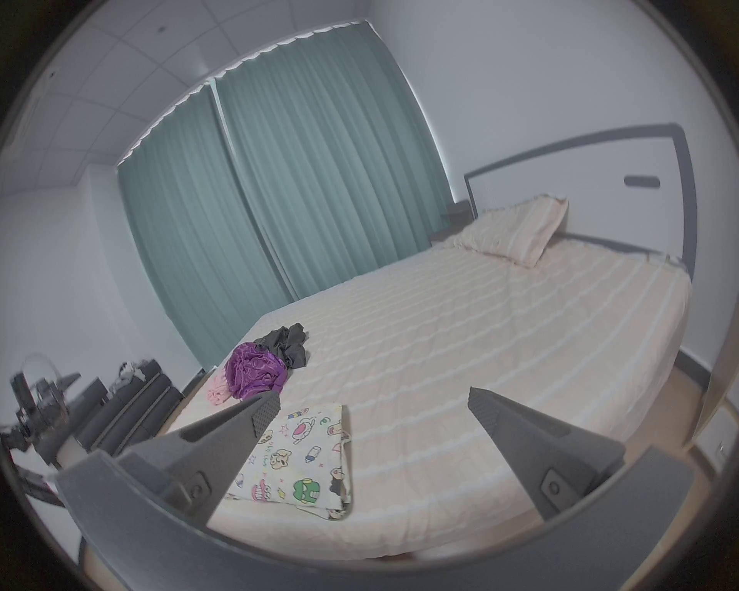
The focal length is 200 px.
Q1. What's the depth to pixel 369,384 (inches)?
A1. 18.6in from the camera.

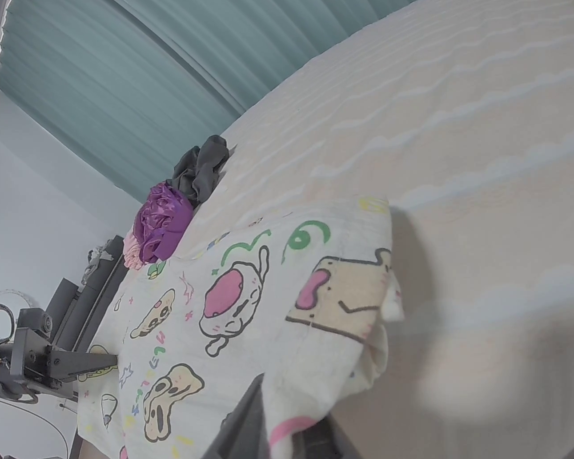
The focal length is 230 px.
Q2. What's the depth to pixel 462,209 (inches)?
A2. 4.3in from the camera.

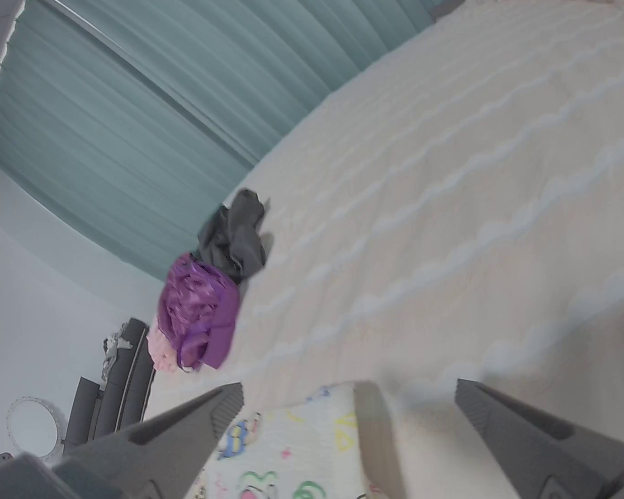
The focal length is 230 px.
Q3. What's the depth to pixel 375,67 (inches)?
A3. 30.7in from the camera.

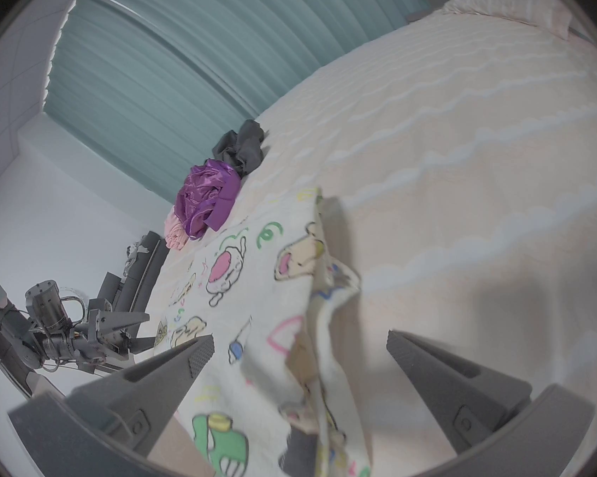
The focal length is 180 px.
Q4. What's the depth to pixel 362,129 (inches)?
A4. 8.2in from the camera.

